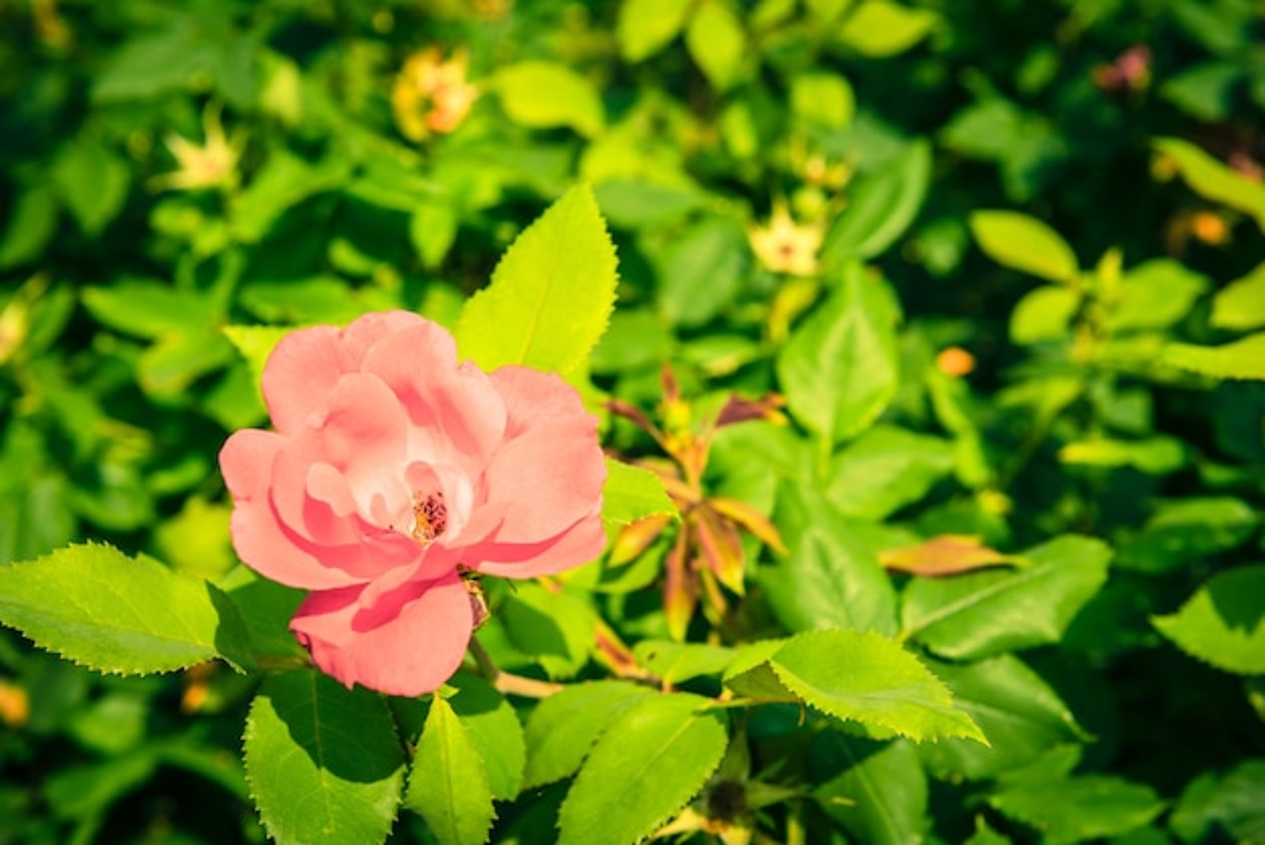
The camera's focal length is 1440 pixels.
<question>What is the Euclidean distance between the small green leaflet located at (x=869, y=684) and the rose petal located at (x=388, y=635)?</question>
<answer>0.092 m</answer>
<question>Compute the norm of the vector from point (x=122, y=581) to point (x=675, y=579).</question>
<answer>0.126 m</answer>
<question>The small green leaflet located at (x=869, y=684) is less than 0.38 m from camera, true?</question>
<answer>yes</answer>
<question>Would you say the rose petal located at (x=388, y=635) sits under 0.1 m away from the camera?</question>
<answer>no</answer>
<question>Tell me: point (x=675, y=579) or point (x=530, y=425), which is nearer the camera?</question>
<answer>point (x=530, y=425)</answer>
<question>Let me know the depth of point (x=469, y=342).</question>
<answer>0.310 m</answer>
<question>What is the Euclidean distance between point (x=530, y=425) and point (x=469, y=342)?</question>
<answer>0.041 m</answer>
